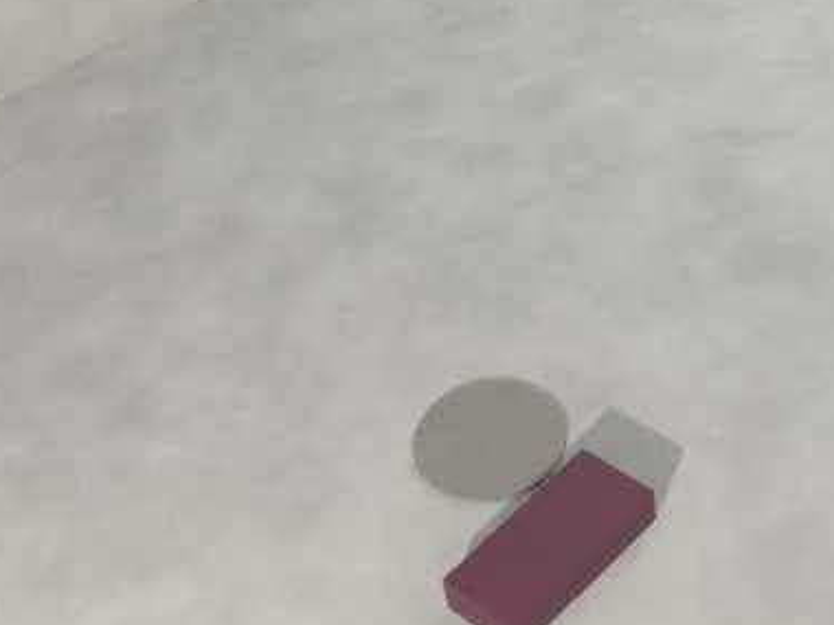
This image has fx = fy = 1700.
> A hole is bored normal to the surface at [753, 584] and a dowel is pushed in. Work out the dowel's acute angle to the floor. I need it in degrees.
90 degrees
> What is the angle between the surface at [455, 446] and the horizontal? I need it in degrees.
0 degrees
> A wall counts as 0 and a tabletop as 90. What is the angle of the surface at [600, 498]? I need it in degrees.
90 degrees
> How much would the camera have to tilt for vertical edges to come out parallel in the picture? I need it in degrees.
44 degrees
